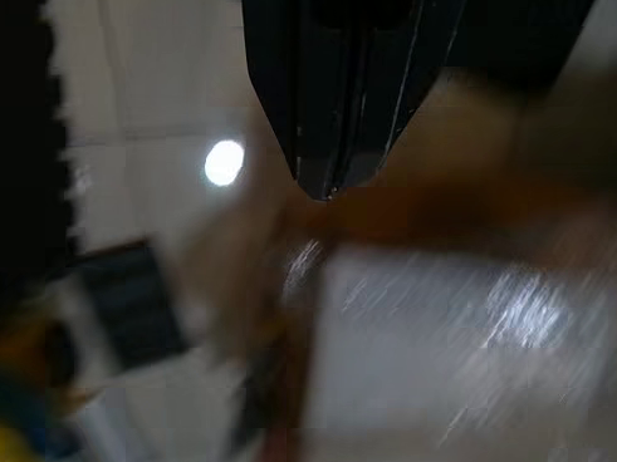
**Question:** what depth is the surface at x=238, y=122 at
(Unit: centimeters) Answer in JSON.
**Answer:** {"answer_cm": 65.8}

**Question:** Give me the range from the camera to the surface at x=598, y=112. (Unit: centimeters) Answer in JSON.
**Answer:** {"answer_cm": 81.6}

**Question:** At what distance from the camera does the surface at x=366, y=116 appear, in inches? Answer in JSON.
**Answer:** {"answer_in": 3.0}

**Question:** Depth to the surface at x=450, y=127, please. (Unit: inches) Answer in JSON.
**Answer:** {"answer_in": 30.3}

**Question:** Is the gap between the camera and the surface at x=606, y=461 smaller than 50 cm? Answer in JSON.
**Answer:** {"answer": true}

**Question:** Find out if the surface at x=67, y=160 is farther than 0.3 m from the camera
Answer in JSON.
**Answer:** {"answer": true}

